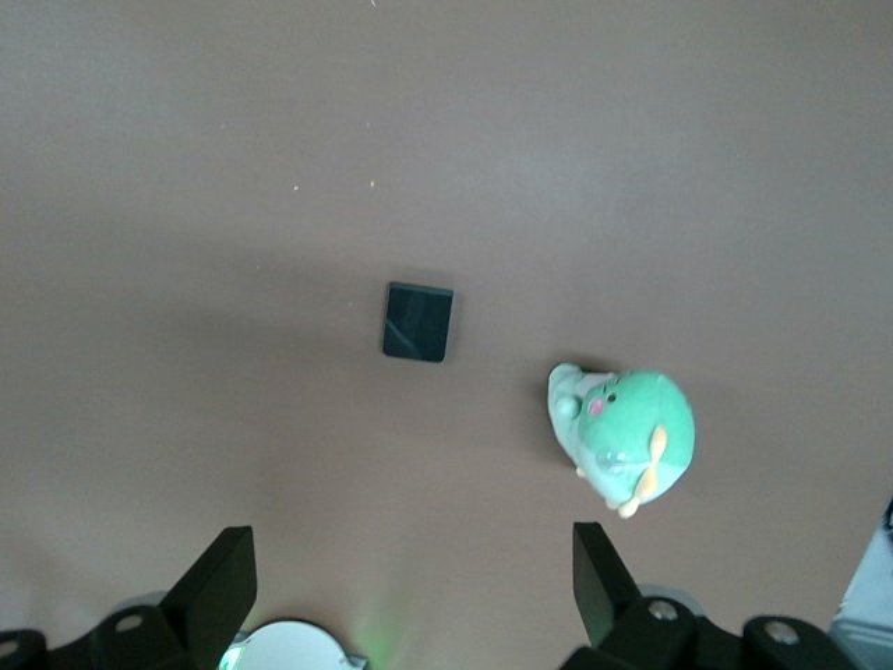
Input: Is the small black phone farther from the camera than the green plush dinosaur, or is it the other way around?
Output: The small black phone
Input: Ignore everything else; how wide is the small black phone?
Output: Approximately 75 mm
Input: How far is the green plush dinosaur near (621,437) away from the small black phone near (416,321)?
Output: Approximately 255 mm
